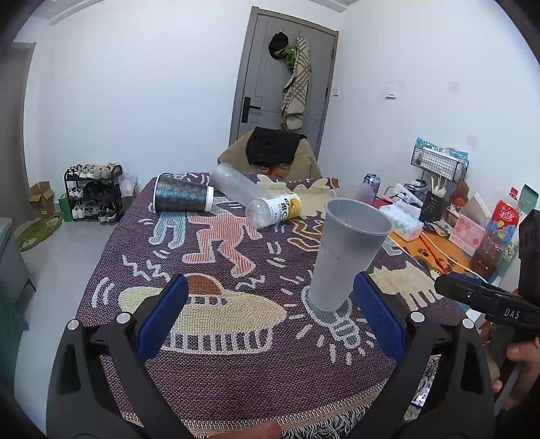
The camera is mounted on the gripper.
From the lens, the surface at (249, 375) is about 6.9 in away.
In camera coordinates, the shoe rack at pixel (94, 192) has a depth of 55.0 in.
Measured from the camera, the farther of the grey door at pixel (283, 78) and the surface at (256, 375) is the grey door at pixel (283, 78).
Going straight from the grey door at pixel (283, 78) to the shoe rack at pixel (94, 192) covers 79.9 in.
Out of the surface at (384, 312) and the surface at (110, 320), closest to the camera is the surface at (384, 312).
